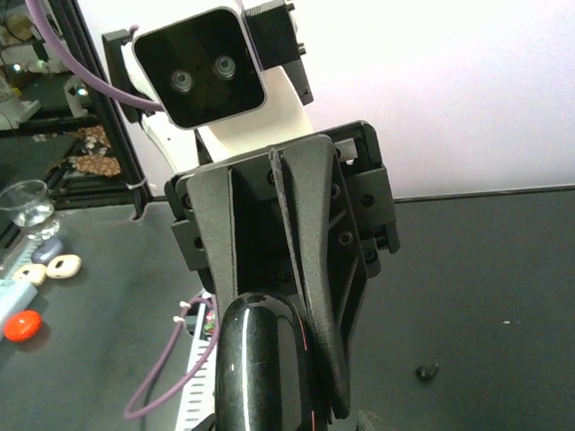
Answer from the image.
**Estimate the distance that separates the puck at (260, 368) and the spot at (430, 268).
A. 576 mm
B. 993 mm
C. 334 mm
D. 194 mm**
A

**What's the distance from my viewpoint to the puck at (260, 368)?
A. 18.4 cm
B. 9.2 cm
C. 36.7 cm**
B

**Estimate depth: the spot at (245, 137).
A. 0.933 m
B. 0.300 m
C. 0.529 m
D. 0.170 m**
D

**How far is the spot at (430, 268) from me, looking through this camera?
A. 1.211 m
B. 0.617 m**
B

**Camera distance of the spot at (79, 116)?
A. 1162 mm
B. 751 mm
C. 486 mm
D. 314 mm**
A

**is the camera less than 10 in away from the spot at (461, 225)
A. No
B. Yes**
A

